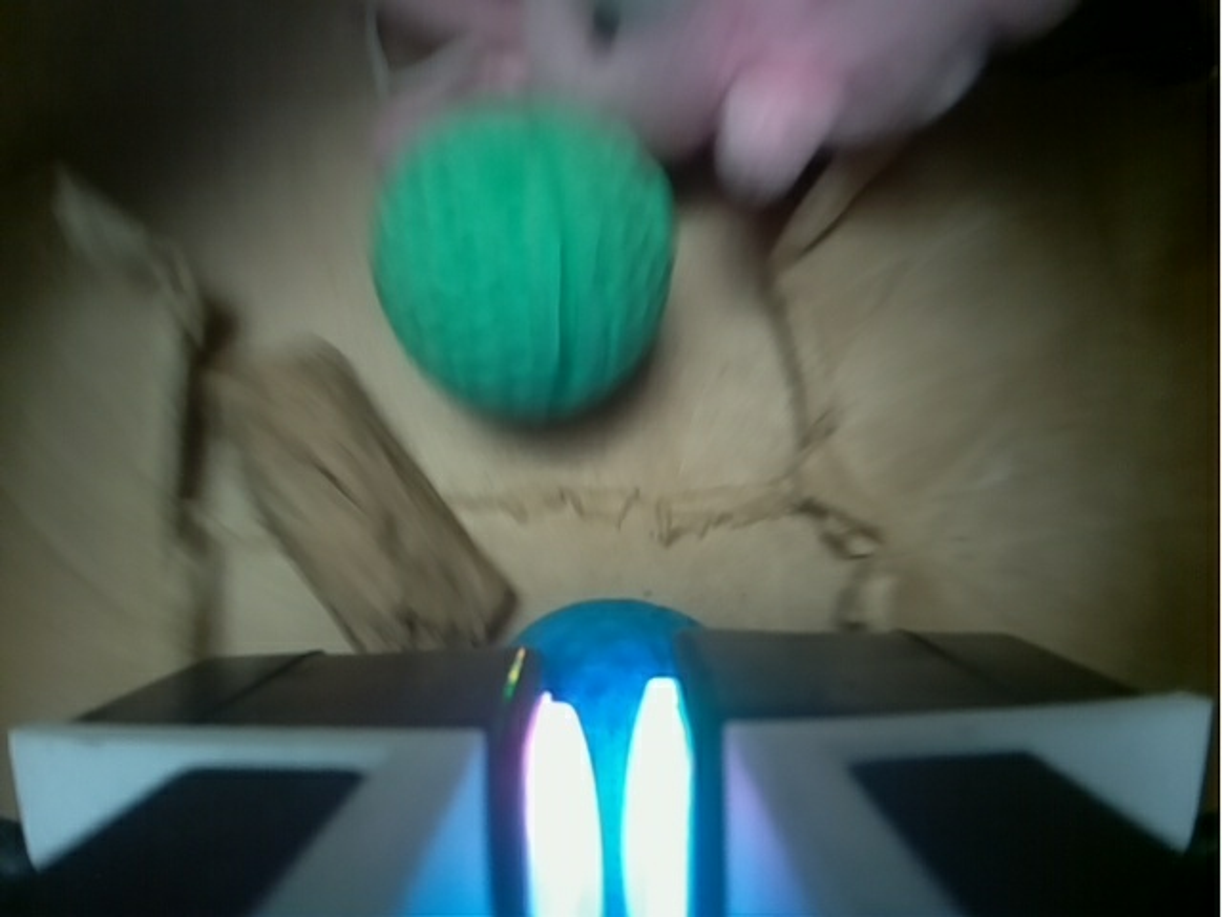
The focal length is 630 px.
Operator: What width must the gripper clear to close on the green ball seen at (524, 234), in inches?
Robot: roughly 1.4 in
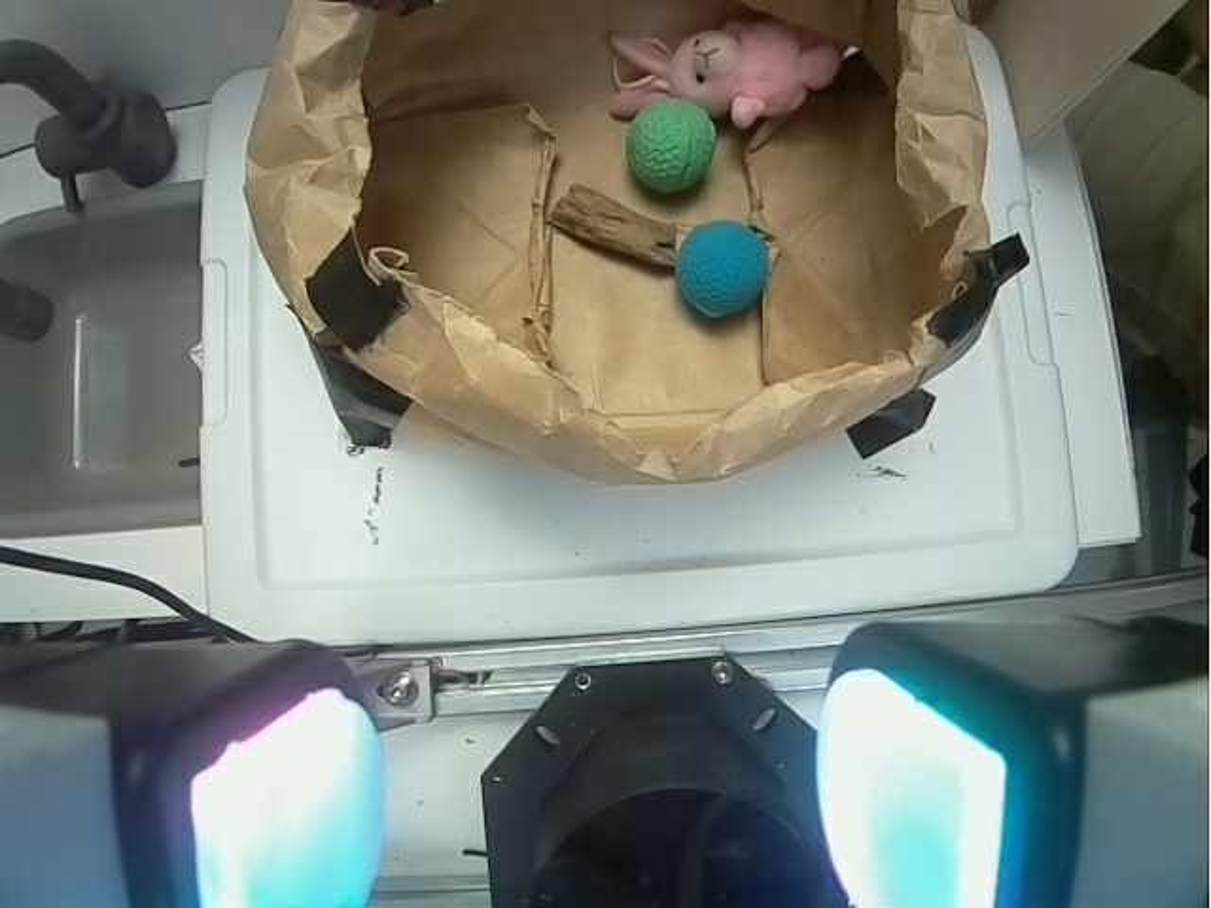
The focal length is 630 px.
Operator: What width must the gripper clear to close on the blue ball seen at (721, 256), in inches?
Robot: roughly 1.5 in
